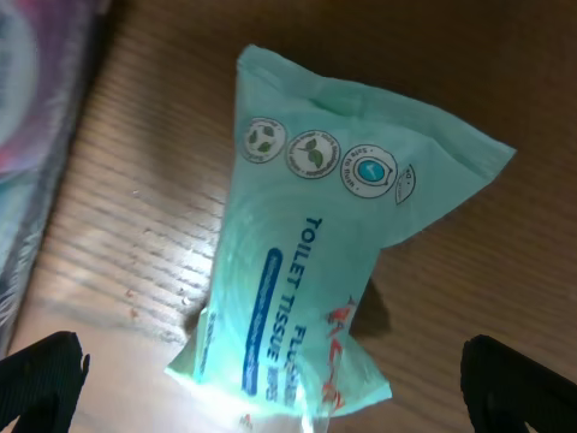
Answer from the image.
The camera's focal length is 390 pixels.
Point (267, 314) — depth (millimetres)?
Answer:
approximately 109 mm
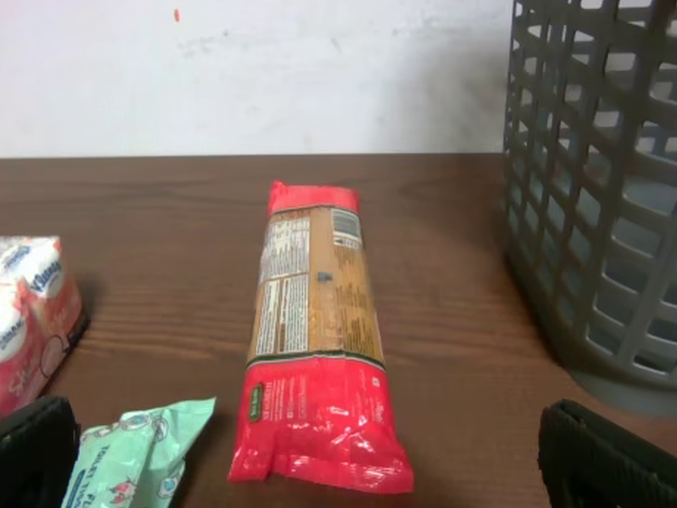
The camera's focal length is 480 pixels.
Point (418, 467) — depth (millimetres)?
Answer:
approximately 260 mm
